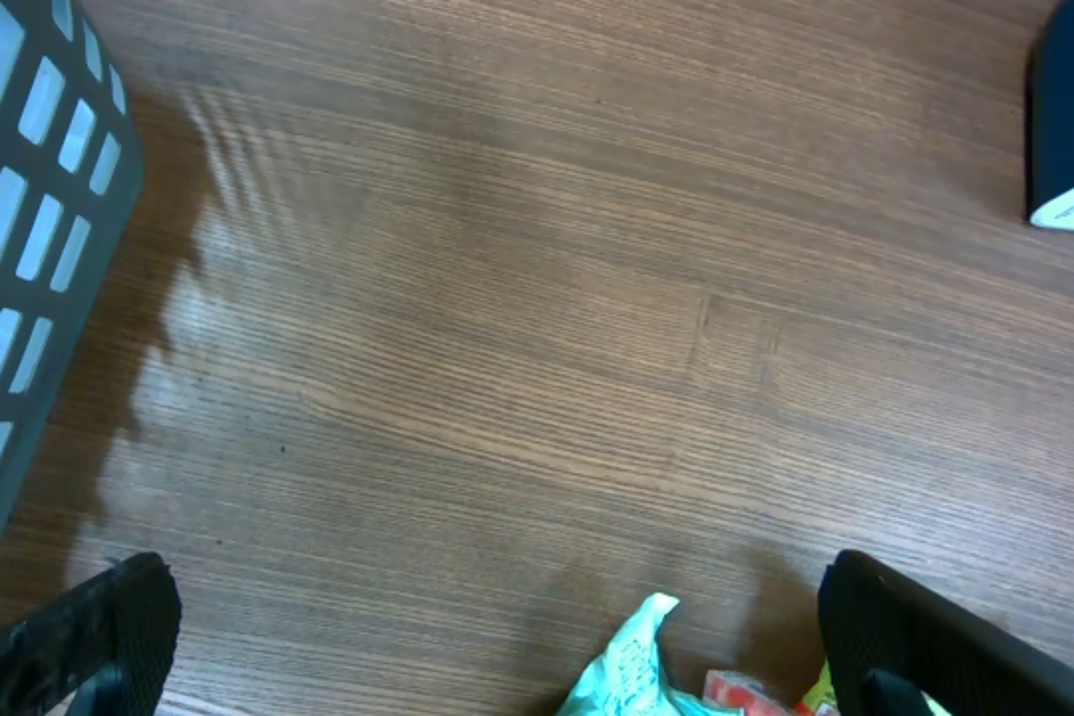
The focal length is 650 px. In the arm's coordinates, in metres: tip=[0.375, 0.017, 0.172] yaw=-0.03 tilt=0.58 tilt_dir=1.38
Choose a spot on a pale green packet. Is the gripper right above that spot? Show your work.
Pale green packet: pixel (623, 685)
Where the gripper would land: (452, 489)
Offset right in the image: about 0.067 m
Offset up in the image: about -0.073 m
Image right, in the arm's axes = (cos(yaw), sin(yaw)) = (cos(-0.03), sin(-0.03)) = (1.000, -0.030)
Image up, in the arm's axes = (-sin(yaw), cos(yaw)) = (0.030, 1.000)
Move = offset right * image right + offset up * image up = 0.067 * (1.000, -0.030) + (-0.073) * (0.030, 1.000) = (0.065, -0.075) m
Target = tip + move = (0.375, 0.017) + (0.065, -0.075) = (0.440, -0.058) m
Length of the move = sqrt(0.065^2 + (-0.075)^2) = 0.099 m
Lined up (within 0.02 m)? 0.099 >= 0.02, so no
